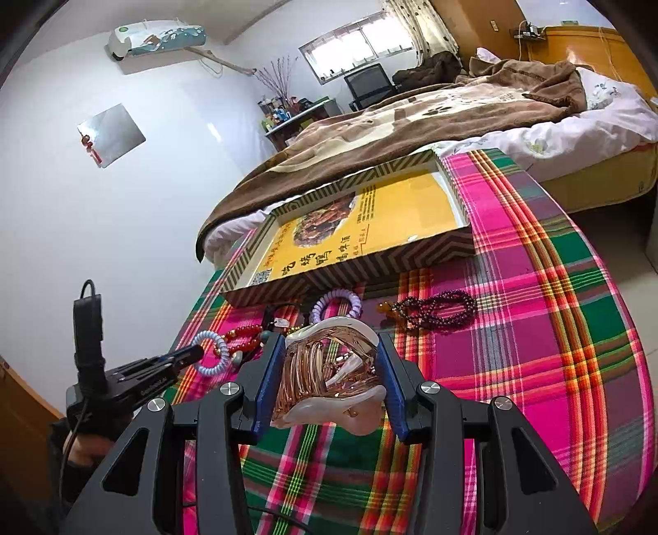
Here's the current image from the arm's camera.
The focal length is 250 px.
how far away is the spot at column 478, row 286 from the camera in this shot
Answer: Somewhere near 0.185 m.
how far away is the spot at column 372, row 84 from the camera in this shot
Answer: Somewhere near 2.029 m.
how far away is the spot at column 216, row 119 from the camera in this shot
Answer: Somewhere near 1.779 m.
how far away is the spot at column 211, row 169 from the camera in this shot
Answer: Somewhere near 1.690 m.
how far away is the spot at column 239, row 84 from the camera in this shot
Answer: Somewhere near 2.077 m.
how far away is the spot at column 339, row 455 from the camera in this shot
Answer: Somewhere near 0.144 m.
